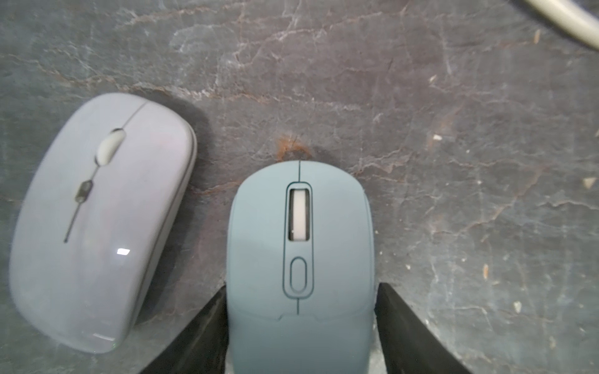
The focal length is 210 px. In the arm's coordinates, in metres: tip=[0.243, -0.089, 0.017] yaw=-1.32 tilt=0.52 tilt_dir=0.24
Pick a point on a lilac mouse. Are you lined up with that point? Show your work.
Lilac mouse: at (100, 220)
Where the gripper would land: (302, 299)
Error right in the picture ≈ -0.080 m
Error up in the picture ≈ 0.036 m
Picture right, in the arm's axes = (cos(yaw), sin(yaw)) = (cos(-1.32), sin(-1.32)) = (0.248, -0.969)
Picture up, in the arm's axes = (-sin(yaw), cos(yaw)) = (0.969, 0.248)
Move = error right * picture right + error up * picture up = -0.080 * (0.248, -0.969) + 0.036 * (0.969, 0.248) = (0.015, 0.086) m
Target = tip + move = (0.243, -0.089) + (0.015, 0.086) = (0.258, -0.003) m
Distance to move = sqrt(0.015^2 + 0.086^2) = 0.087 m
Lined up (within 0.02 m)? 0.087 >= 0.02, so no
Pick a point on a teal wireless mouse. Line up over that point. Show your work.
Teal wireless mouse: at (300, 259)
Where the gripper would land: (302, 299)
Error right in the picture ≈ 0.000 m
Error up in the picture ≈ 0.024 m
Picture right, in the arm's axes = (cos(yaw), sin(yaw)) = (cos(-1.32), sin(-1.32)) = (0.248, -0.969)
Picture up, in the arm's axes = (-sin(yaw), cos(yaw)) = (0.969, 0.248)
Move = error right * picture right + error up * picture up = 0.000 * (0.248, -0.969) + 0.024 * (0.969, 0.248) = (0.023, 0.006) m
Target = tip + move = (0.243, -0.089) + (0.023, 0.006) = (0.266, -0.083) m
Distance to move = sqrt(0.023^2 + 0.006^2) = 0.024 m
Lined up already (within 0.02 m)? 0.024 >= 0.02, so no
